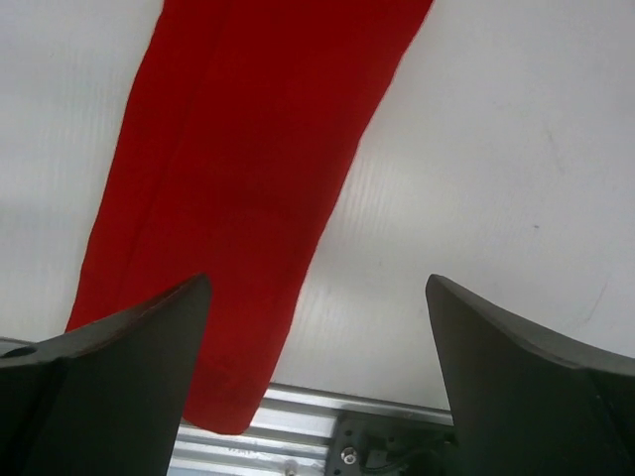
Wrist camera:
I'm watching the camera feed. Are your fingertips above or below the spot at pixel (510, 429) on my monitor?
Above.

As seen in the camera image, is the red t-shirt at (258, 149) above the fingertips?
Yes.

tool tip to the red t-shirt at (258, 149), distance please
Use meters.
~0.172 meters.

